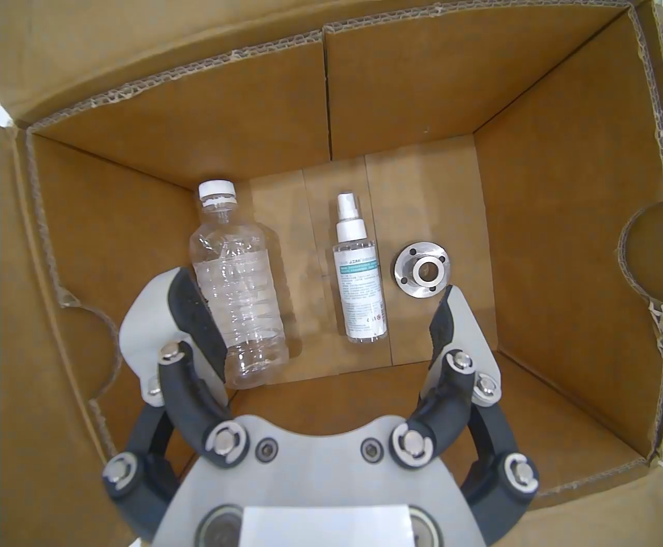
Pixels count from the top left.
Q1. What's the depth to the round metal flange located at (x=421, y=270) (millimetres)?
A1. 246 mm

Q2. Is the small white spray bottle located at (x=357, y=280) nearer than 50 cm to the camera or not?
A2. Yes

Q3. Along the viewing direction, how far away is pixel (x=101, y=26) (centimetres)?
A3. 8.1 cm

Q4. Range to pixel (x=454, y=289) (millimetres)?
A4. 114 mm

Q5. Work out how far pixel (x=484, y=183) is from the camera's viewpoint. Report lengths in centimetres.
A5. 23.6 cm

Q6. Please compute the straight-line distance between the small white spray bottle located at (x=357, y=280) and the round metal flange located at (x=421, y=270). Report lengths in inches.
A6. 2.8 in

